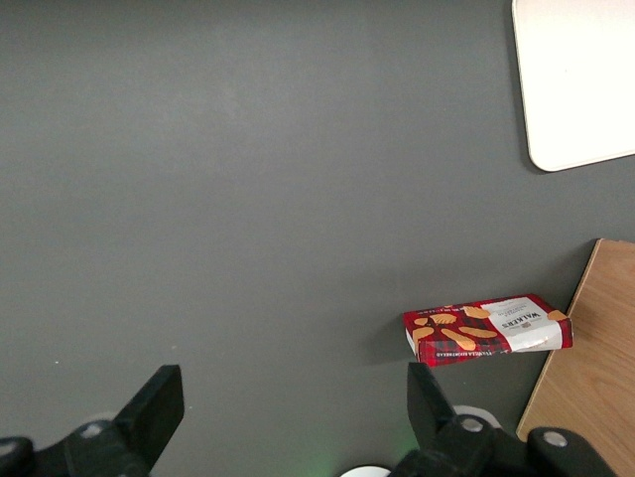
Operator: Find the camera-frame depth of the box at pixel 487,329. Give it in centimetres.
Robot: 54.4cm, roughly.
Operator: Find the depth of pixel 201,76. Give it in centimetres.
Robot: 55.0cm, roughly.
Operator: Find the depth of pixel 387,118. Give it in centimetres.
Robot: 56.1cm, roughly.
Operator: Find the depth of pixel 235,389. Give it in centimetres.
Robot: 64.4cm, roughly.
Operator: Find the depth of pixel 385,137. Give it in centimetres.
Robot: 56.6cm, roughly.
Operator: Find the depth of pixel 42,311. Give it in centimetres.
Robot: 62.0cm, roughly.
